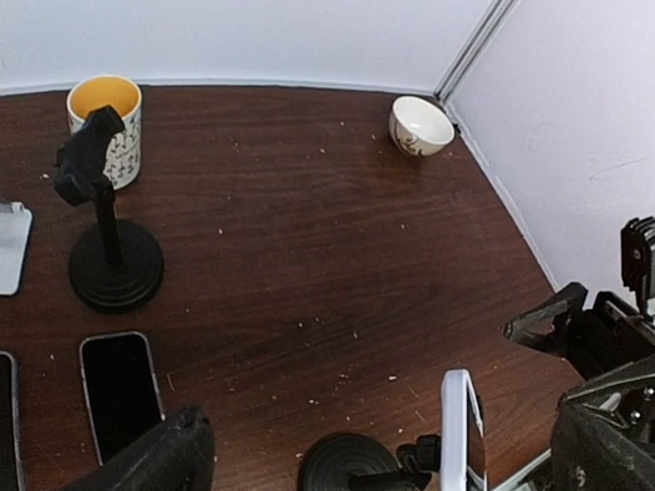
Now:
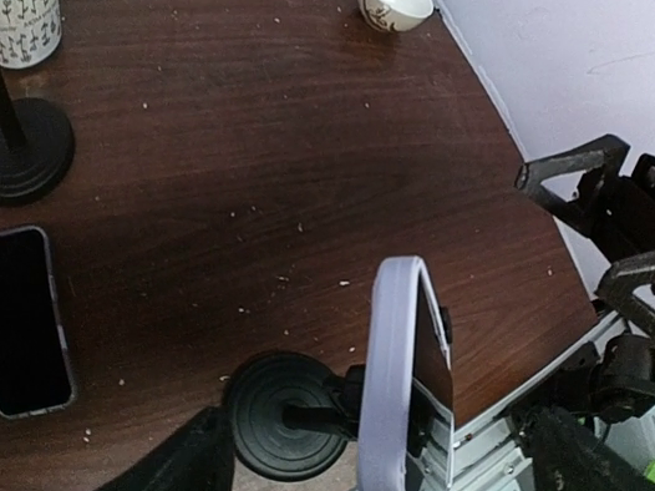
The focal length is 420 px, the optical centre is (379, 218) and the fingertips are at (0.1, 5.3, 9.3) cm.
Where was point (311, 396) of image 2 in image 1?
[370, 467]
